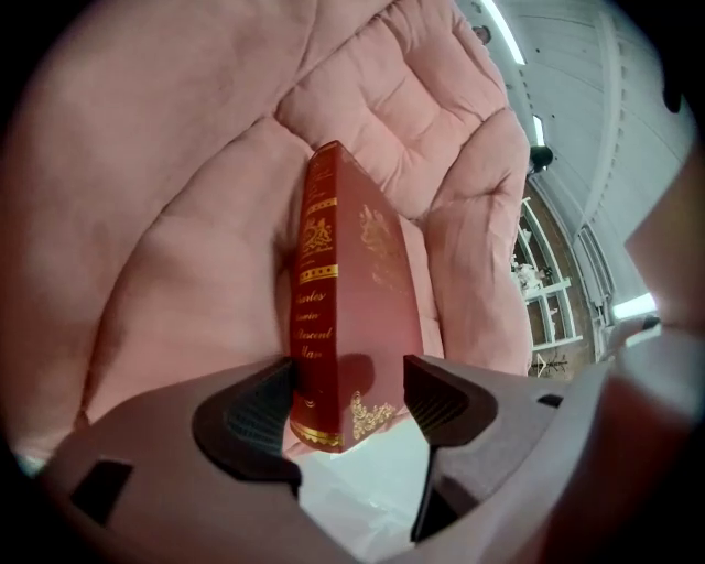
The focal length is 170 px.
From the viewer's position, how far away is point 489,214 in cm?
27.0

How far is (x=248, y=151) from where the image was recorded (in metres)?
0.12

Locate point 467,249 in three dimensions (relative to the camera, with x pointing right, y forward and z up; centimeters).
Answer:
(21.5, 26.7, 5.7)

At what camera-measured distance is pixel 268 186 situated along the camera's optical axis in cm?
13.4

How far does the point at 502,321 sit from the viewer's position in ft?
0.68

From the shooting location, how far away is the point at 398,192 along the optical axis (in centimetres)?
31.2

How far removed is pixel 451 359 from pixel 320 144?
410mm

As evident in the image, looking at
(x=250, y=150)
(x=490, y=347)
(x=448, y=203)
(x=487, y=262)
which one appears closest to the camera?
(x=250, y=150)

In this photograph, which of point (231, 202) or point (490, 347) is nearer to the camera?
point (231, 202)

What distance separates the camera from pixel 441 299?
0.917 ft

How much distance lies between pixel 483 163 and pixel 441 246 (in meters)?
0.24

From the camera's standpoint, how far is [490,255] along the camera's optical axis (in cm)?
24.3

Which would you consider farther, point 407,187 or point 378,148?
point 407,187

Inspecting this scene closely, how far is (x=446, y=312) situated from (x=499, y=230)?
0.20m

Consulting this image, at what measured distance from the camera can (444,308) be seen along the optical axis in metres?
0.27

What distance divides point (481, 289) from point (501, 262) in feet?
0.23

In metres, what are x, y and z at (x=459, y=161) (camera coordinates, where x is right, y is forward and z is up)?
(0.261, 0.305, 0.285)
